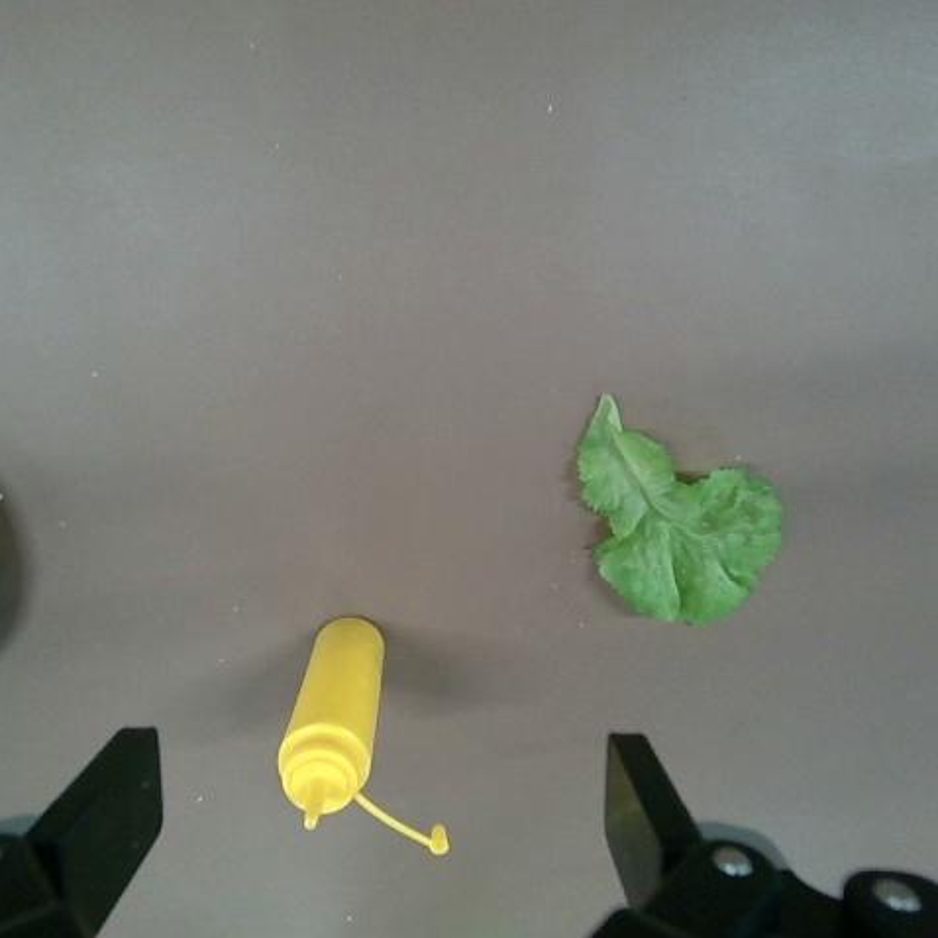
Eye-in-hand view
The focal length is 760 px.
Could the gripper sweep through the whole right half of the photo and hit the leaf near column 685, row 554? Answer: yes
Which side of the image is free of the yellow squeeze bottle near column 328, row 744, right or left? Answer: right
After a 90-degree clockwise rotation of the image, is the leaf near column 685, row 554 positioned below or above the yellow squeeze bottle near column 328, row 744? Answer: below
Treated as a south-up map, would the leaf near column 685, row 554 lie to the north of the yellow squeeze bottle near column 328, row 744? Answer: no
